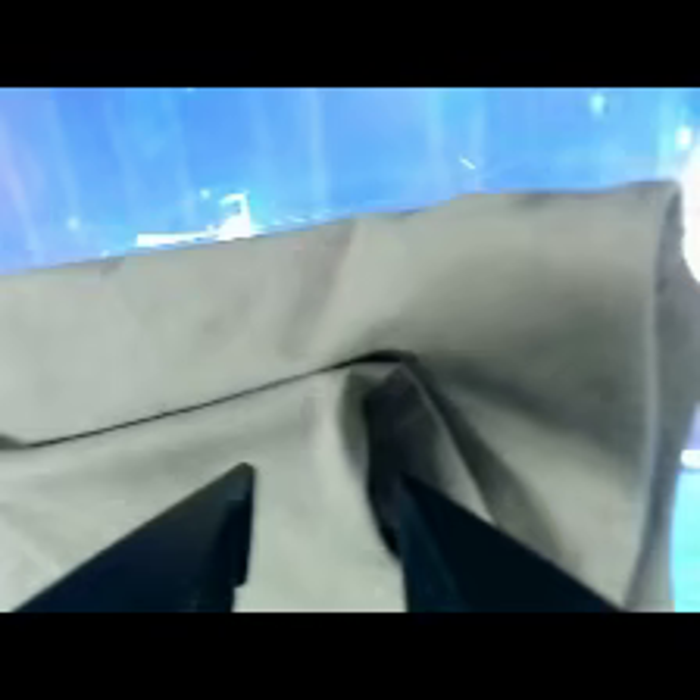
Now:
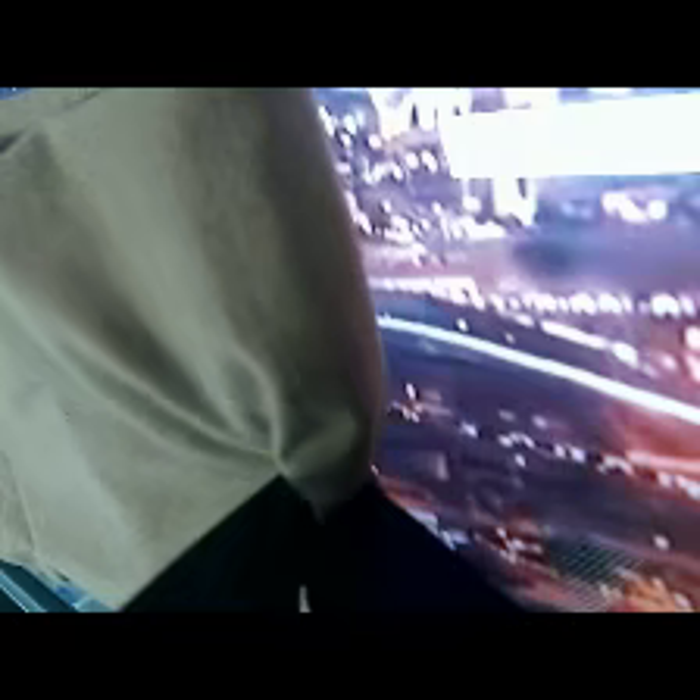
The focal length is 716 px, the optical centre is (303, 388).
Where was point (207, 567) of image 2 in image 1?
on the gripper
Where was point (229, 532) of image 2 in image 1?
on the gripper
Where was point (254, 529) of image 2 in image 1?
on the gripper
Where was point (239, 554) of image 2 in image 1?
on the gripper
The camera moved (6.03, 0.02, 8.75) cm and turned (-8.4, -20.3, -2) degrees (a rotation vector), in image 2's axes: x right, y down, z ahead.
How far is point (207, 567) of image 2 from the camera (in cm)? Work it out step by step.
Same point in image 1: it moves with the camera, so can't triangulate
Estimated depth ≈ 11.2 cm
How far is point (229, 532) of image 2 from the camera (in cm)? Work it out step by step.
Same point in image 1: it moves with the camera, so can't triangulate
Estimated depth ≈ 12.4 cm
